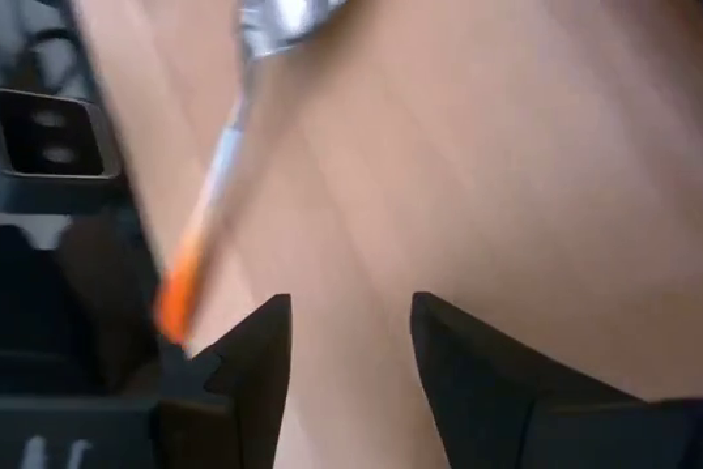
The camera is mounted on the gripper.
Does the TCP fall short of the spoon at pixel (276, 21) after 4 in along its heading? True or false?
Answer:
False
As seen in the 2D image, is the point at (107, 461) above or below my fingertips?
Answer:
Below
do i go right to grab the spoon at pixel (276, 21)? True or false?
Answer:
False
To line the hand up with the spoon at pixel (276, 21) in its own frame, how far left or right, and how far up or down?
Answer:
Left 0.8 in, then up 2.9 in
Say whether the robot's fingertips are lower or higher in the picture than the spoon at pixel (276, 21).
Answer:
Lower
